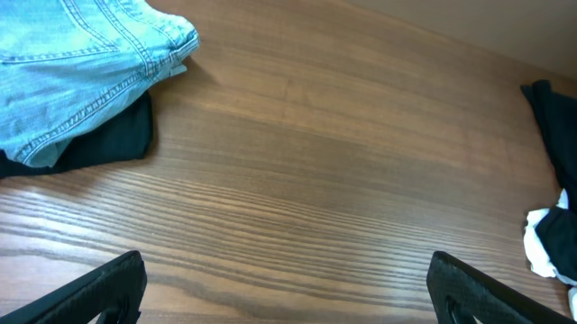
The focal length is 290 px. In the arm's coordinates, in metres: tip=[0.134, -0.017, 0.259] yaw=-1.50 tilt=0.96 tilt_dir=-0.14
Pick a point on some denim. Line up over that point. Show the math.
Denim: pixel (88, 49)
Where the gripper would land: (220, 298)
Offset right in the image ≈ -0.178 m
Offset up in the image ≈ 0.244 m
Image right, in the arm's axes = (cos(yaw), sin(yaw)) = (cos(-1.50), sin(-1.50)) = (0.071, -0.997)
Image up, in the arm's axes = (-sin(yaw), cos(yaw)) = (0.997, 0.071)
Move = offset right × image right + offset up × image up = -0.178 × (0.071, -0.997) + 0.244 × (0.997, 0.071) = (0.231, 0.195) m
New position = tip + move = (0.134, -0.017) + (0.231, 0.195) = (0.365, 0.178) m
Length of the move = √(0.231² + 0.195²) = 0.302 m
Lined up to begin with (within 0.02 m)? 0.302 ≥ 0.02, so no
